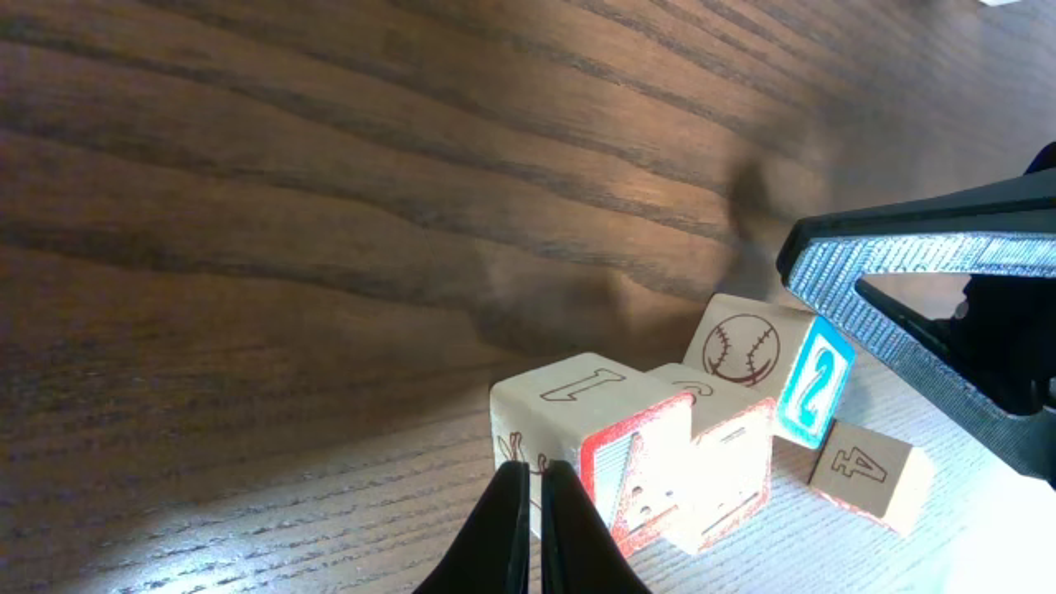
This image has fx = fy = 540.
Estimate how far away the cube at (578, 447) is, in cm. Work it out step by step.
Real span ~ 3.8 cm
Opposite edges: (491, 428), (677, 469)
Span in the image = sqrt((677 - 491)**2 + (469 - 428)**2) = 190 px
Distance = focal length * real span / span in the image = 540 * 3.8 / 190 = 10.8 cm
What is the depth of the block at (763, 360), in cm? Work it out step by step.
Real span ~ 4.1 cm
Opposite edges: (698, 330), (839, 395)
Span in the image = sqrt((839 - 698)**2 + (395 - 330)**2) = 155 px
Distance = focal length * real span / span in the image = 540 * 4.1 / 155 = 14.3 cm
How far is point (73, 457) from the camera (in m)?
0.07
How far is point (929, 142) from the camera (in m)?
0.23
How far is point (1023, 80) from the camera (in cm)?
28.1
